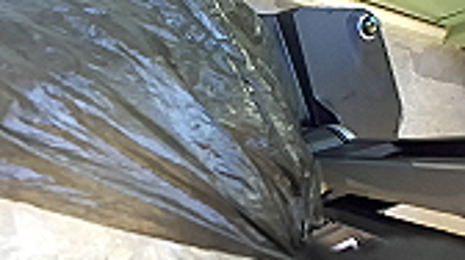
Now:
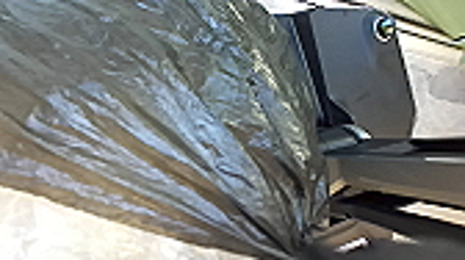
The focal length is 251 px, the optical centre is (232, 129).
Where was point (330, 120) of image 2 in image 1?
[316, 120]
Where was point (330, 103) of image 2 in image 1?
[316, 104]
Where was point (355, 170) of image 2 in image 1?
[337, 173]
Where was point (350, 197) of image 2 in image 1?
[333, 200]
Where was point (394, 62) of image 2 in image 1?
[379, 61]
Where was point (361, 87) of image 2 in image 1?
[346, 86]
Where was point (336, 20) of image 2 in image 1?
[320, 20]
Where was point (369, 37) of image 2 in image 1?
[354, 36]
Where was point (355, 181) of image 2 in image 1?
[337, 184]
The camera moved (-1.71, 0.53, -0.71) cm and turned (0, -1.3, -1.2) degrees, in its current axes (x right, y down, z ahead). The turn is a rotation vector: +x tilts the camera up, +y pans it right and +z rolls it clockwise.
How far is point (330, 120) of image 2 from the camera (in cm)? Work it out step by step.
Match in image 1: (316, 120)
Lens distortion: small
Without the rotation = (316, 120) rotated by (0, 1.3, 1.2) degrees = (323, 122)
Parallax in x = 323 − 330 = -7 px, too small to triangulate
Depth ≈ 49.7 cm
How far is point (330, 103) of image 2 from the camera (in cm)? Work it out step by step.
Match in image 1: (316, 104)
Lens distortion: small
Without the rotation = (316, 104) rotated by (0, 1.3, 1.2) degrees = (323, 106)
Parallax in x = 323 − 330 = -7 px, too small to triangulate
Depth ≈ 49.7 cm
